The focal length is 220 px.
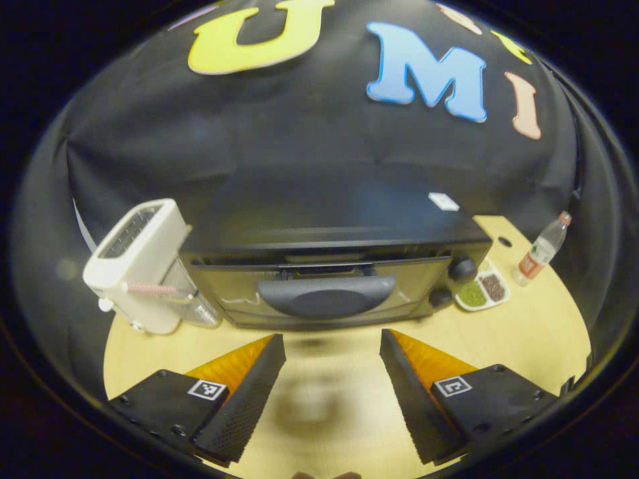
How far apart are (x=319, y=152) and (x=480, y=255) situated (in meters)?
0.429

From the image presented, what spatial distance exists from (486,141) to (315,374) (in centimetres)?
76.8

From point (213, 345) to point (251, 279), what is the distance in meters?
0.187

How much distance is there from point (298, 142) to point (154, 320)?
0.514 m

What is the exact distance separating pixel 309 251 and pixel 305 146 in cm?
39.6

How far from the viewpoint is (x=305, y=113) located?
40.4cm

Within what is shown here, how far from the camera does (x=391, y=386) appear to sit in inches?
8.11

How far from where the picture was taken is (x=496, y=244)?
424 millimetres

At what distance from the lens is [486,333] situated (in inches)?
9.63

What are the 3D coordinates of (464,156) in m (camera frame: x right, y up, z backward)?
(0.420, 0.280, -0.472)

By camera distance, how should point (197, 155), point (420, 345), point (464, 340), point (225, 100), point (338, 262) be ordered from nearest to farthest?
1. point (420, 345)
2. point (338, 262)
3. point (464, 340)
4. point (225, 100)
5. point (197, 155)

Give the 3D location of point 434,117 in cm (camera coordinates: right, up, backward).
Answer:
(29.2, 36.0, -40.0)

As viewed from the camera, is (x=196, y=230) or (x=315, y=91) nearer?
(x=196, y=230)

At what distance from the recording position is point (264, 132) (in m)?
0.426

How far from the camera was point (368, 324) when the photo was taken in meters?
0.286

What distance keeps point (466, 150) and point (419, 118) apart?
0.634ft

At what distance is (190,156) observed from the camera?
1.423ft

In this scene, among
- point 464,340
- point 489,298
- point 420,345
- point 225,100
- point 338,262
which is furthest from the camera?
point 225,100

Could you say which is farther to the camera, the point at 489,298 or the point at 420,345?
the point at 489,298

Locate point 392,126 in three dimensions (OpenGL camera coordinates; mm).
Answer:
(175, 317, -429)

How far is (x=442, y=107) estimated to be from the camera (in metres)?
0.376

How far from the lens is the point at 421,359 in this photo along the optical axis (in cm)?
9.4

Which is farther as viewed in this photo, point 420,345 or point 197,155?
point 197,155
